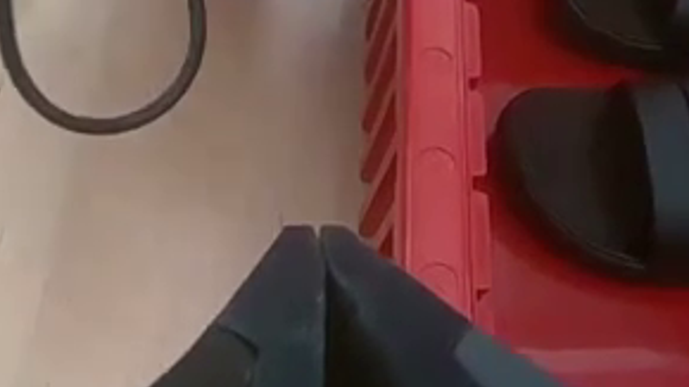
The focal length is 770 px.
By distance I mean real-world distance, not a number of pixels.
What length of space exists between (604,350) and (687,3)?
195mm

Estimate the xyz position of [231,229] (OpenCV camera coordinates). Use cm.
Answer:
(-6.0, 1.8, 40.0)

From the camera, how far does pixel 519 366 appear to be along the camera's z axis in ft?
0.234

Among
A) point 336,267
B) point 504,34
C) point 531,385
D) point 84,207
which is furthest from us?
point 504,34

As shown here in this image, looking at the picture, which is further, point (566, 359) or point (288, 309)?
point (566, 359)

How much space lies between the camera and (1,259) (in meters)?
0.367

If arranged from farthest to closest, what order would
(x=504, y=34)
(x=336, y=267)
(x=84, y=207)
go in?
1. (x=504, y=34)
2. (x=84, y=207)
3. (x=336, y=267)

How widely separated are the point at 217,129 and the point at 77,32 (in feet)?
0.338

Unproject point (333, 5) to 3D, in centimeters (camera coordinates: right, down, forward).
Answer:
(-0.8, -11.6, 47.3)

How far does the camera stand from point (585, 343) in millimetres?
403

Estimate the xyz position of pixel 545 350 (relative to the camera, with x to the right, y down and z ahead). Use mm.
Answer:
(96, 76, 397)

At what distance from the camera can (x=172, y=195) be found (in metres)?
0.401

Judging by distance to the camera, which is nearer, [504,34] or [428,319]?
[428,319]

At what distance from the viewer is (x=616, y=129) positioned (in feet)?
1.383

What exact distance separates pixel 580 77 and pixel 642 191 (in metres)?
0.097

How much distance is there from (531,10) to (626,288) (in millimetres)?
175

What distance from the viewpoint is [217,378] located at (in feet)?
0.212

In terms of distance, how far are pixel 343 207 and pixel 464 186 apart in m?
0.213

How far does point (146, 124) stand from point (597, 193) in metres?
0.240

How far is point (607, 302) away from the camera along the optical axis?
16.29 inches

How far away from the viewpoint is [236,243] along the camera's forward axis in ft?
1.306

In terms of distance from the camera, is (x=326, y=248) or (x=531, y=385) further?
(x=326, y=248)

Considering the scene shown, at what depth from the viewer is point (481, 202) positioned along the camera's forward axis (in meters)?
0.214
